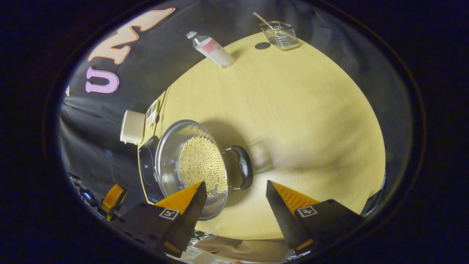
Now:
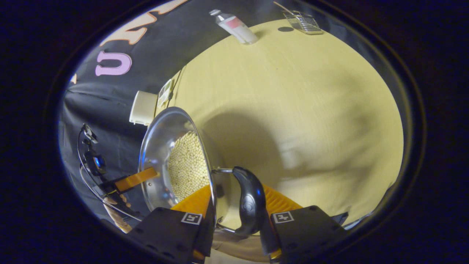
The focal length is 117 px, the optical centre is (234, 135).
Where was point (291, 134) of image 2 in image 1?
[261, 158]
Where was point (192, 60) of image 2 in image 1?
[175, 81]
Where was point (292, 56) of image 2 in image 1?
[264, 80]
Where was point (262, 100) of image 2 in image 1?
[236, 128]
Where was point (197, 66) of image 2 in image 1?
[180, 89]
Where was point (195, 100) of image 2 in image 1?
hidden
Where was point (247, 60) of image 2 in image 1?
[223, 86]
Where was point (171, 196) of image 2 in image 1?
hidden
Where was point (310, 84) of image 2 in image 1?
[280, 110]
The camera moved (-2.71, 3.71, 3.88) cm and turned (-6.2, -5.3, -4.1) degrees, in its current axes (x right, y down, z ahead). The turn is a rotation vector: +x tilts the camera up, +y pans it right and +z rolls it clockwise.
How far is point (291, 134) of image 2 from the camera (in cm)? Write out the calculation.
Same point in image 1: (261, 158)
Lens distortion: too large to triangulate
Depth ≈ 19.1 cm
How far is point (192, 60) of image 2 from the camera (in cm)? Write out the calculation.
Same point in image 1: (175, 81)
Lens distortion: too large to triangulate
Depth ≈ 46.8 cm
